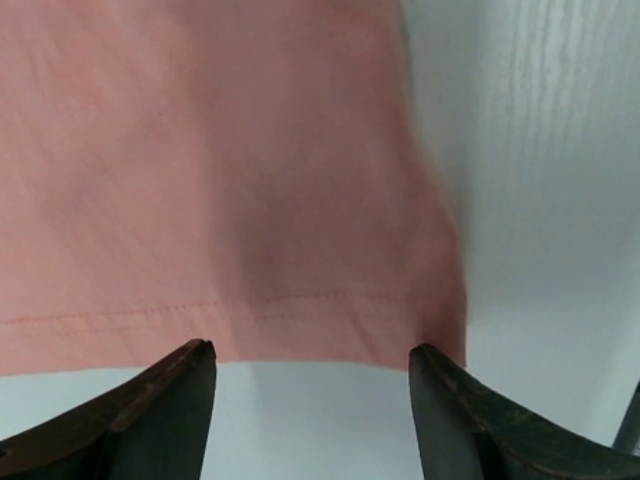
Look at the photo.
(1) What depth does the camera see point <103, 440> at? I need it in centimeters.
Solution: 8.0 centimeters.
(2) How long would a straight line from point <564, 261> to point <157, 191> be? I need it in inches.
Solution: 4.4 inches.
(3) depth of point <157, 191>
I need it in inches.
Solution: 5.9 inches.
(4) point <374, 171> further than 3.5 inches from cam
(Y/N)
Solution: Y.
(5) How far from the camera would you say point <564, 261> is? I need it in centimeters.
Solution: 14.5 centimeters.
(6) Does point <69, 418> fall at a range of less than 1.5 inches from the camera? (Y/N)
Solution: N.
